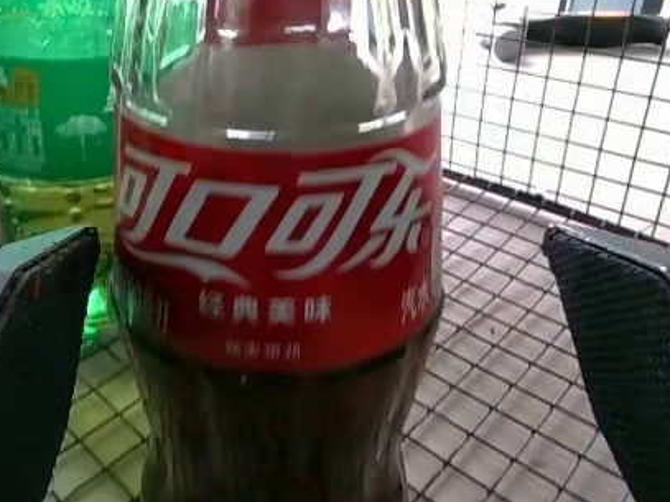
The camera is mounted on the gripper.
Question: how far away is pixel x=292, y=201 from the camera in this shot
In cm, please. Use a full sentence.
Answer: From the lens, pixel x=292, y=201 is about 8.4 centimetres away.

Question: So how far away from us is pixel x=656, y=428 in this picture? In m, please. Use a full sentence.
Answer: From the viewpoint of this photo, pixel x=656, y=428 is 0.079 metres away.

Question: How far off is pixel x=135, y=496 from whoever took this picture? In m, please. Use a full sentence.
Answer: From the viewpoint of this photo, pixel x=135, y=496 is 0.154 metres away.

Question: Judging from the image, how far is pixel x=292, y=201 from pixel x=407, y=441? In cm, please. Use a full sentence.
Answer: A string stretched from pixel x=292, y=201 to pixel x=407, y=441 would measure 11.3 centimetres.

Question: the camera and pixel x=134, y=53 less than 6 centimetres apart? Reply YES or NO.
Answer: NO.

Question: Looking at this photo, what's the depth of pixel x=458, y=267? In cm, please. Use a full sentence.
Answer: The z-distance from the camera to pixel x=458, y=267 is 25.2 centimetres.

